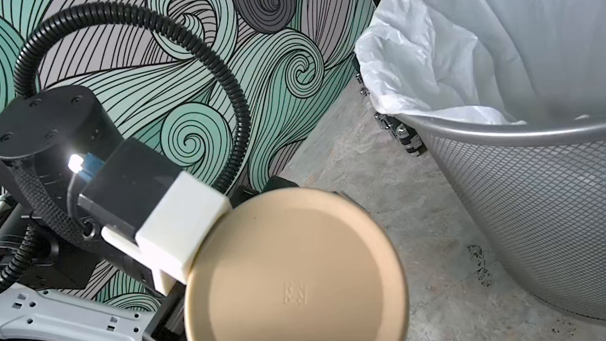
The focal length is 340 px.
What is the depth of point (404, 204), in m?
0.53
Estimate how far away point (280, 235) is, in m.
0.13
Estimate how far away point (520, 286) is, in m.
0.38
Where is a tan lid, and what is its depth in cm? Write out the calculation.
Pixel: (295, 299)
Edge pixels: (185, 310), (407, 310)
Size in the image = 407 - 185 = 222 px
True size ~ 7.7 cm
Depth = focal length * true size / size in the image = 340 * 7.7 / 222 = 11.8 cm
